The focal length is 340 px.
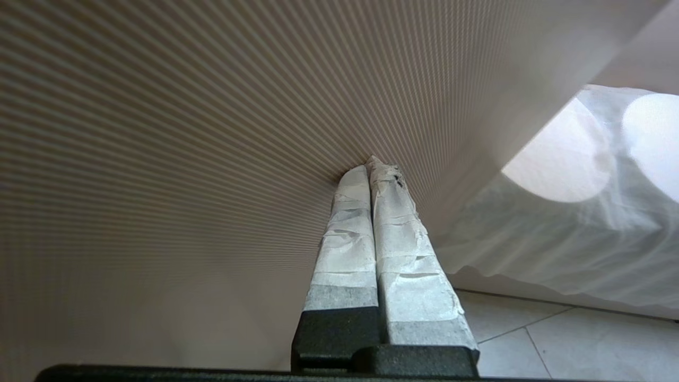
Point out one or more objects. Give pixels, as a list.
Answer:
- cabinet door [185,132]

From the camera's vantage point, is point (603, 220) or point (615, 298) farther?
point (615, 298)

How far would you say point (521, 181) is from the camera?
0.497 metres

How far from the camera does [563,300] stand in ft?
2.876

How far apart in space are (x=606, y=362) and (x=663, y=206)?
1.930 feet

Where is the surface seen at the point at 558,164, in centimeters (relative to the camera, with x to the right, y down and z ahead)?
(33.6, -4.4, 52.5)

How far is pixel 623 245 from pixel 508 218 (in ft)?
0.697

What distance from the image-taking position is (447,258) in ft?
2.156

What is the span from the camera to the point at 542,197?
1.617 ft

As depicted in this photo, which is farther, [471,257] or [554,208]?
[471,257]

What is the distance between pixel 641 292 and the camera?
72.4 cm

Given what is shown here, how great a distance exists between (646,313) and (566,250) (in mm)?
575

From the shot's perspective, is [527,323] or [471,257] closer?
[471,257]

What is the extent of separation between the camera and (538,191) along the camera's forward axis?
1.623 ft

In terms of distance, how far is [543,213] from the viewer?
0.509 meters

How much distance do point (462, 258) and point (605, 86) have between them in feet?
1.571

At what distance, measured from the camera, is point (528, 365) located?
859mm

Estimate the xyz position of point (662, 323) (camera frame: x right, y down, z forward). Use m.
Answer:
(0.904, 0.370, 0.954)
